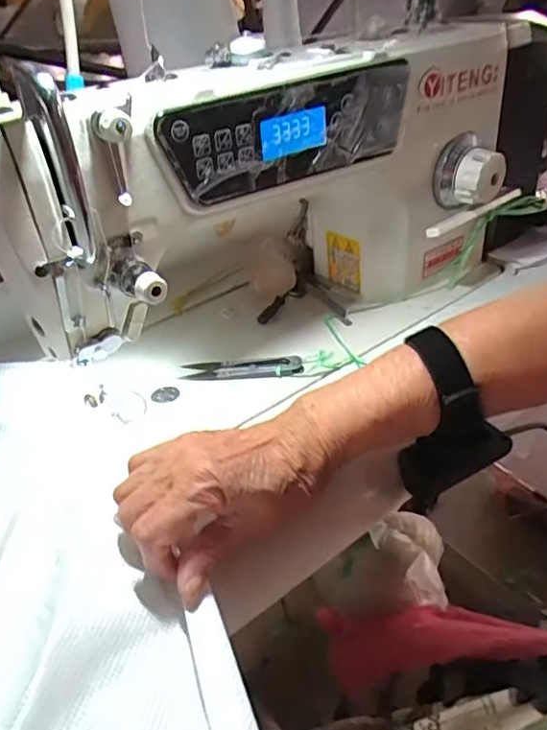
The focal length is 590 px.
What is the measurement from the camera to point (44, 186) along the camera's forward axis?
320mm

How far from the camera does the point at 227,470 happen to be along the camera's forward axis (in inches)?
12.24

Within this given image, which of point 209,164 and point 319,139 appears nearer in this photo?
point 209,164

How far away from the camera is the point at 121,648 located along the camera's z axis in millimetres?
280

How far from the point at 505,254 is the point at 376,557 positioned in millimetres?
309

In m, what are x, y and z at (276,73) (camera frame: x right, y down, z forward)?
(0.002, -0.186, 0.376)

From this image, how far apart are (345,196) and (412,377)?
0.178 metres

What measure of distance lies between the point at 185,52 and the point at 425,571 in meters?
0.594

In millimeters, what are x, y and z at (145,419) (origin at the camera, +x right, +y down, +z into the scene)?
(-97, 41, 444)

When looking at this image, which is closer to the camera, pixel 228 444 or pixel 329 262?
pixel 228 444

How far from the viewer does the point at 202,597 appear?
309 millimetres

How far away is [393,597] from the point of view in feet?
1.835

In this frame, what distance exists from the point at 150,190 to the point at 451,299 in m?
0.299

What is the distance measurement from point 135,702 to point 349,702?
1.099ft

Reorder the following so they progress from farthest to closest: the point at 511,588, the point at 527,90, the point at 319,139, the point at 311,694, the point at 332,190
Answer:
the point at 511,588 > the point at 311,694 > the point at 527,90 > the point at 332,190 > the point at 319,139

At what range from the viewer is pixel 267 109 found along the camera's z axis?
1.195ft

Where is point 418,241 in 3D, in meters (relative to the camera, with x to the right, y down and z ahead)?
(0.125, -0.107, 0.514)

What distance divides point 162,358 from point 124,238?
0.154m

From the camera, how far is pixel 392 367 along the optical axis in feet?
1.149

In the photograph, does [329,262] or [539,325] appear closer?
[539,325]

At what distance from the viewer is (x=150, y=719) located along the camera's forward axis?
10.02 inches

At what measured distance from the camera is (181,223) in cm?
37.7

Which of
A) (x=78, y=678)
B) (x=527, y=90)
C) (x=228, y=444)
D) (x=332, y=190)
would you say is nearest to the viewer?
(x=78, y=678)
